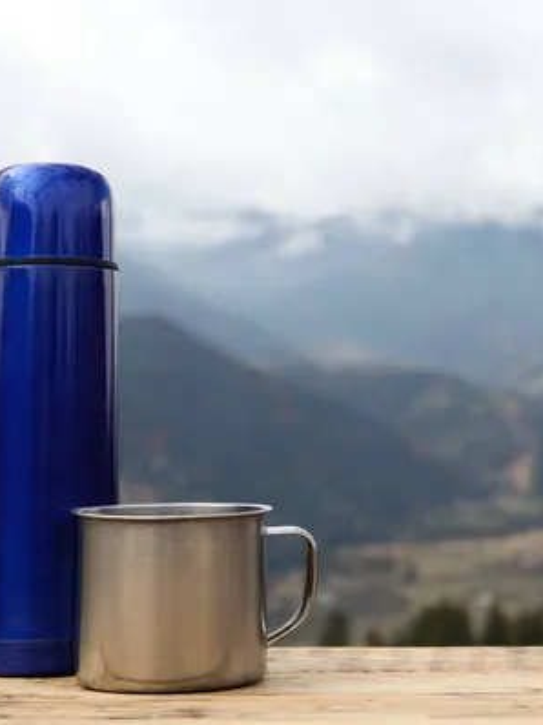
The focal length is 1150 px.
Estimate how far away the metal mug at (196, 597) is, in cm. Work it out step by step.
Edges: (78, 594), (315, 594)
Actual span: about 13.2 cm
Span in the image = 315 - 78 = 237 px
Distance = focal length * actual span / span in the image = 1150 * 13.2 / 237 = 64.1 cm
